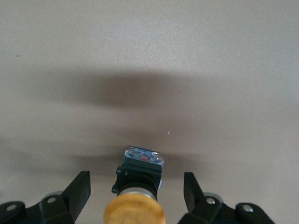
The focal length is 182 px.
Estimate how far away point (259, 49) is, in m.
0.161
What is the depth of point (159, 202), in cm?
19.4
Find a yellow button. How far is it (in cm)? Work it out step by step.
Location: (136, 212)
Endpoints: (105, 208), (162, 208)
Apparent size = 162 - 105 = 57 px
True size ≈ 3.4 cm
Depth = focal length × true size / apparent size = 182 × 3.4 / 57 = 10.9 cm
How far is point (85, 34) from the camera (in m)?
0.155
